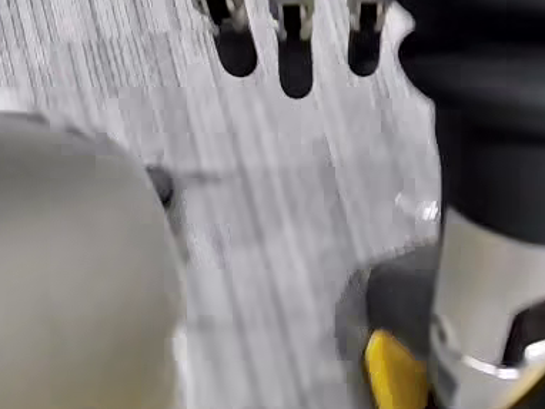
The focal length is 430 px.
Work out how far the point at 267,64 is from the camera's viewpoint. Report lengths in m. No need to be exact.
0.58 m.
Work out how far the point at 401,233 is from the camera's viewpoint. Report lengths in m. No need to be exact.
0.62 m.
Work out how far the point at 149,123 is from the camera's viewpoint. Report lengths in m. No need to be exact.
0.55 m.
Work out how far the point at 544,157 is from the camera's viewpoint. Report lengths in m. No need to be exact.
0.06 m.
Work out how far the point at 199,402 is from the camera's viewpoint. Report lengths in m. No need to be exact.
0.57 m.
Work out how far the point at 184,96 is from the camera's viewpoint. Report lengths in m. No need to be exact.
0.56 m.
